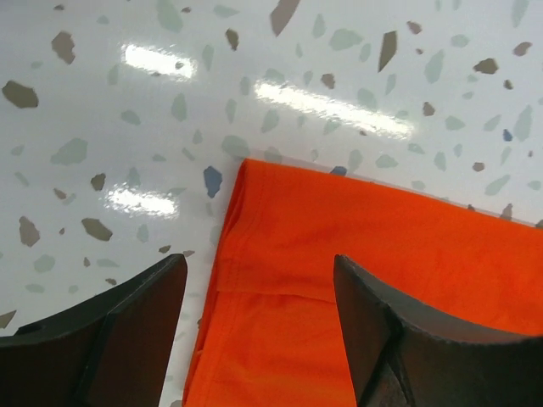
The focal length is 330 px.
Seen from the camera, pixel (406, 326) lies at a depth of 7cm.
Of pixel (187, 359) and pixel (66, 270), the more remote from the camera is pixel (187, 359).
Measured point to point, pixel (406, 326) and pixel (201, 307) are 21cm apart.
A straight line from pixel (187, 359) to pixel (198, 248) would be 10cm long.
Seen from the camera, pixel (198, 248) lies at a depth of 24cm.
